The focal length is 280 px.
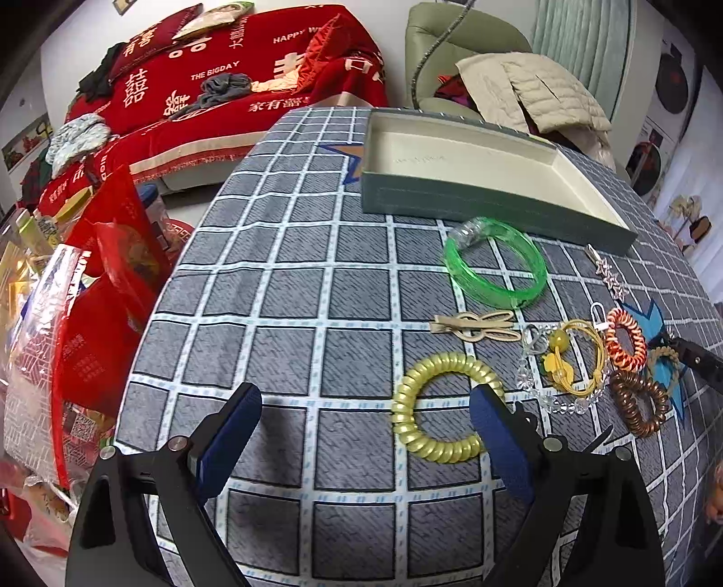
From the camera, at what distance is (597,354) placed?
13.1 cm

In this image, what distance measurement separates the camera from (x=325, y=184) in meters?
0.232

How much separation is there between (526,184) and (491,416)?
286 mm

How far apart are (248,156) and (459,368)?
12.02 inches

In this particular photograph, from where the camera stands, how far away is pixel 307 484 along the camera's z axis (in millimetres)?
99

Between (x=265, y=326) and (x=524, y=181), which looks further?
(x=524, y=181)

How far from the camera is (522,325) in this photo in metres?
0.150

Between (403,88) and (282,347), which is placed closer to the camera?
(282,347)

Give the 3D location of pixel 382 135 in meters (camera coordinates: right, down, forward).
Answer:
(0.023, -0.225, 0.310)

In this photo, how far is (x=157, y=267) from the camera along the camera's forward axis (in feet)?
1.271

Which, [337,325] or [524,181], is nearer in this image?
[337,325]

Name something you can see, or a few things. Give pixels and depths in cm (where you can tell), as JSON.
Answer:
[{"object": "yellow coil tie", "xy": [445, 406]}, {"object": "tray", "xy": [452, 203], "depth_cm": 18.9}, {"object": "green bangle", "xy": [495, 268]}, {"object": "table", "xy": [280, 289], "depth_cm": 16.0}]

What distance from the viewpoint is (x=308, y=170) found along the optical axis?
0.247 m

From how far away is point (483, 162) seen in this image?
27.9 centimetres

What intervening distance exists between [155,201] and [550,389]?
576mm

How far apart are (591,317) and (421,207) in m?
0.153

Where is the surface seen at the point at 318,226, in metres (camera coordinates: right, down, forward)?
(-0.033, -0.059, 0.193)

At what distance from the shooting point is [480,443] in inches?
4.16
